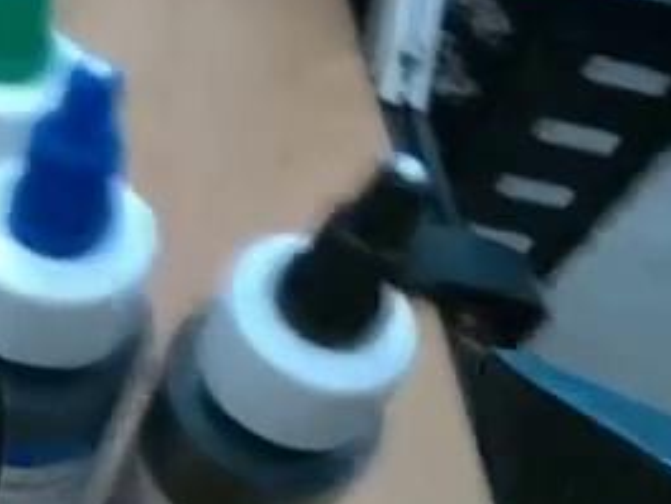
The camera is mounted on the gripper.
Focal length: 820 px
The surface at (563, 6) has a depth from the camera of 0.47 metres.
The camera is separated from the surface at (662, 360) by 1.48 metres.
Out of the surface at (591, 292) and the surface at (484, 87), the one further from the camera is the surface at (591, 292).
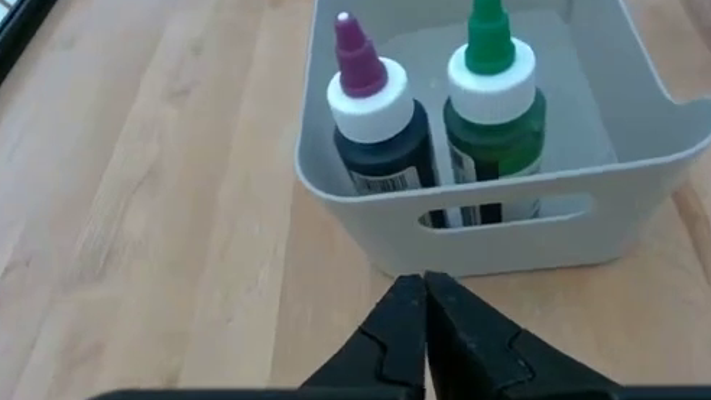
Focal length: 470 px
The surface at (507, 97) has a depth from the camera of 0.15 metres.
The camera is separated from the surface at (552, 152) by 0.24 metres.
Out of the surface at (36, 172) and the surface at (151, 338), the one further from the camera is the surface at (36, 172).
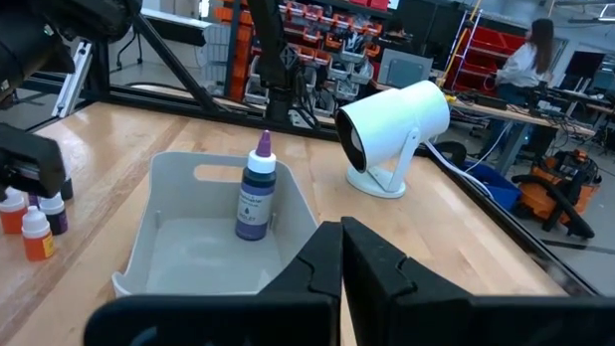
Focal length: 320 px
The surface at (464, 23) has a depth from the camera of 3.62 metres.
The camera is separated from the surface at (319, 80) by 2.18 metres.
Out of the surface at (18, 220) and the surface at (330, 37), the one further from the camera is the surface at (330, 37).
